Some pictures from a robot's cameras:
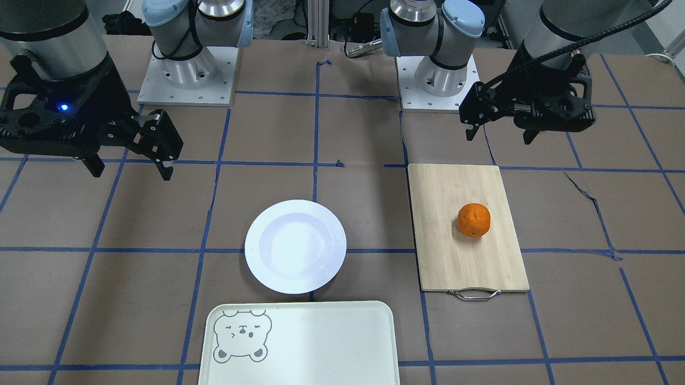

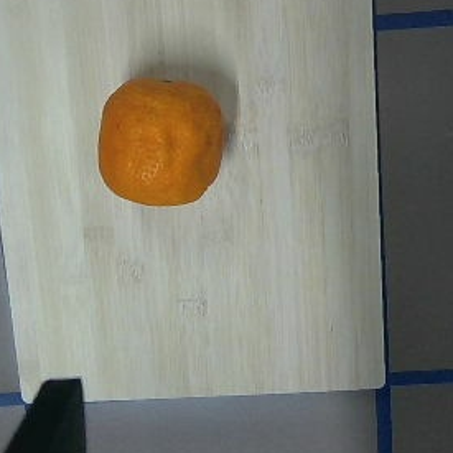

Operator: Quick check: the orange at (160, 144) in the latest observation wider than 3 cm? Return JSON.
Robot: {"estimate": true}
